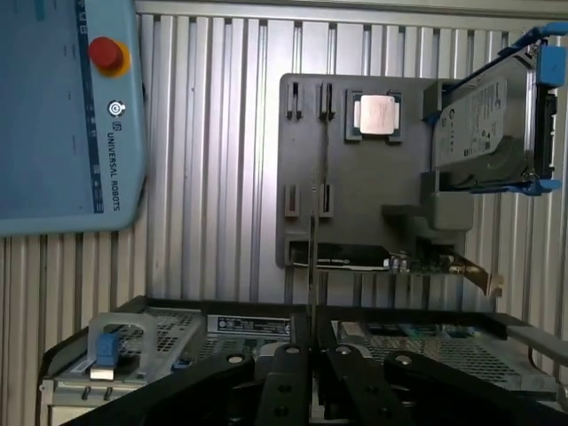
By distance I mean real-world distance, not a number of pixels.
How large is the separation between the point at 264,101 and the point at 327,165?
4.08 inches

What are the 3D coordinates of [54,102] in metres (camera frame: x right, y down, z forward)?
(-0.237, -0.119, 0.358)

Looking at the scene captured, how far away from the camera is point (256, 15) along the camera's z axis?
0.394m

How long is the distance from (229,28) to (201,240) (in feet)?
0.798

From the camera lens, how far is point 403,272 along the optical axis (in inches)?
12.53

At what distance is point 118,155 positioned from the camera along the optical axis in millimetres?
355

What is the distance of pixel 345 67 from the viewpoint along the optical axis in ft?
1.297

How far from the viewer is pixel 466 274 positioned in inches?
12.46

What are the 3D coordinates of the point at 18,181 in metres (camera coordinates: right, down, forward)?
(-0.279, -0.037, 0.363)

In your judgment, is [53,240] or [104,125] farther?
[53,240]

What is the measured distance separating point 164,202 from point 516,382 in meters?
0.363

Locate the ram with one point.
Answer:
(312,266)

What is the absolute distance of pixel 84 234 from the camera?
0.389m

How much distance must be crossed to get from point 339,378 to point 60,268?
0.400 metres

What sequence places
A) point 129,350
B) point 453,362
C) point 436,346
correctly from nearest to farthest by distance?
point 129,350 → point 453,362 → point 436,346

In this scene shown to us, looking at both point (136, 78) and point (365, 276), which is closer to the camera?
point (136, 78)

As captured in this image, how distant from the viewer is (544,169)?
0.242 m

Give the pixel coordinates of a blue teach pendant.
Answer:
(61, 115)

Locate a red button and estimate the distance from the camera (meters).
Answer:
(106, 52), 0.330 meters

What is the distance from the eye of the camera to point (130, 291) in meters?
0.392
